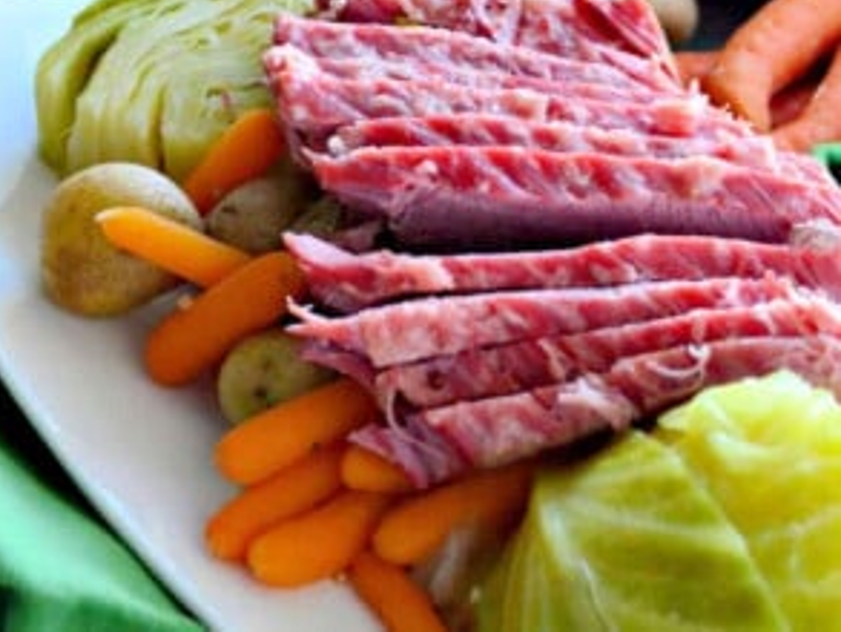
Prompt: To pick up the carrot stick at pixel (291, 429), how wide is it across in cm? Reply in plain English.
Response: Close to 1.5cm.

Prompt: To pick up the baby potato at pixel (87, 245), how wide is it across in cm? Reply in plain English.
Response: It's about 3.9cm across.

